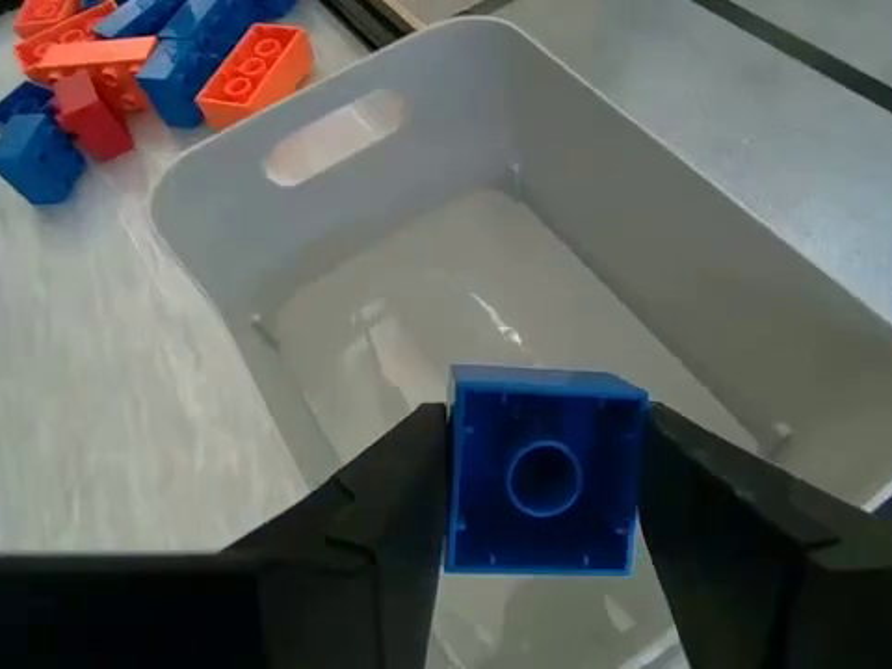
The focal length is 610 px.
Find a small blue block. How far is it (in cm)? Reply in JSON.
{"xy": [34, 157], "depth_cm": 29.7}
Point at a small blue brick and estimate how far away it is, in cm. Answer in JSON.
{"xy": [30, 99], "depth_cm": 32.7}
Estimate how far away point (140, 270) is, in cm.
28.3
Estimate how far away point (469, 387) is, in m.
0.10
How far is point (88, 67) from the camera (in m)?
0.32
